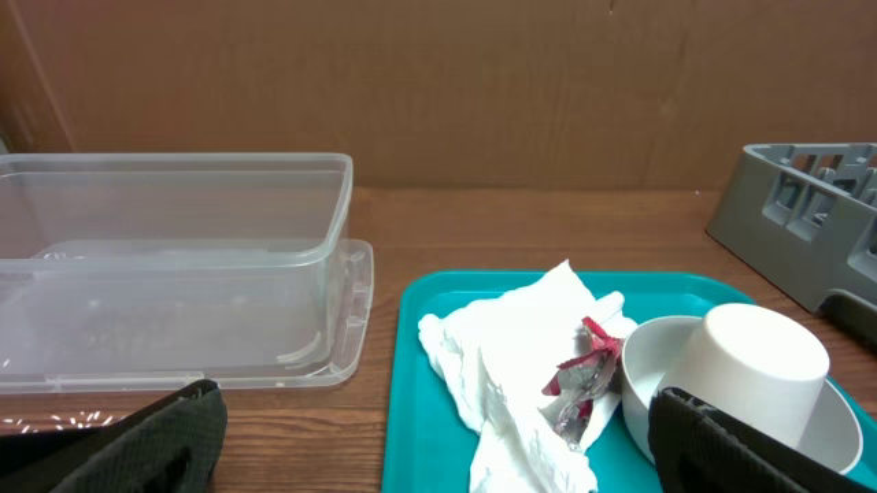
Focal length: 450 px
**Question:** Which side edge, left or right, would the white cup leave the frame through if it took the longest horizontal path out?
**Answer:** Left

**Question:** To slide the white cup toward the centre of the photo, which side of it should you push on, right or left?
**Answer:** Right

